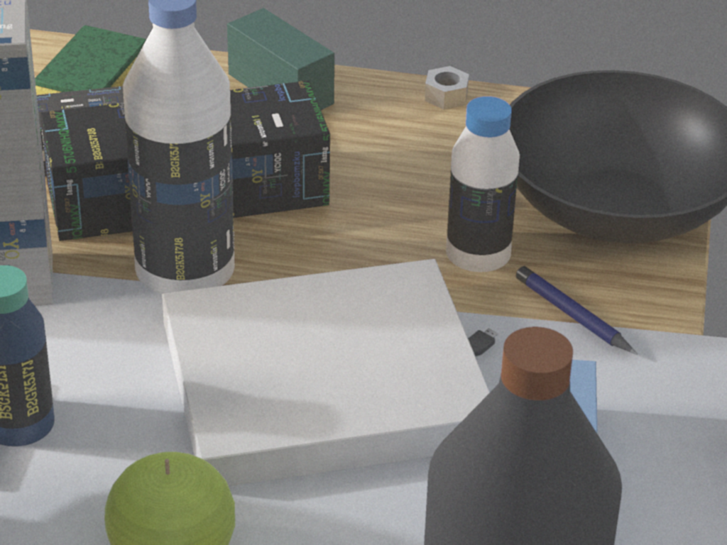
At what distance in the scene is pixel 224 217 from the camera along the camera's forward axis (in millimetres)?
1319

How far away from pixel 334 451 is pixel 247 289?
0.513 feet

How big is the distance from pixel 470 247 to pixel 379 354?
13.7 centimetres

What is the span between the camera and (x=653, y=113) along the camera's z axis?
1.47 metres

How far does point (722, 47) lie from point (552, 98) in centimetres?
178.6

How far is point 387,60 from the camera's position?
3127mm

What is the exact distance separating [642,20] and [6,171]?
2.13 meters

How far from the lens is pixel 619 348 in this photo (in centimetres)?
130.9

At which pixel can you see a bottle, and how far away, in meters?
(483, 188), 1.324 meters

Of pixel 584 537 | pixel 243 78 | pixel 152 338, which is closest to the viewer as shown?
pixel 584 537

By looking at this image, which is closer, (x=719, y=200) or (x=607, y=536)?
(x=607, y=536)

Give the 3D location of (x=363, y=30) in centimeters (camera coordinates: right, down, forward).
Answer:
(-0.1, -39.7, 319.6)

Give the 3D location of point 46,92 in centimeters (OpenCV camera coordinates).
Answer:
(-24.3, -13.8, 149.8)

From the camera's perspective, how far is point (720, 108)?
4.715 feet

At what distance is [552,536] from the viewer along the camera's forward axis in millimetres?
850

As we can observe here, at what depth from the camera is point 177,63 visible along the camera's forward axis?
4.065 feet

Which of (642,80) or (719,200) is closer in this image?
(719,200)

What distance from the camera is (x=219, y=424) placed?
1204 millimetres
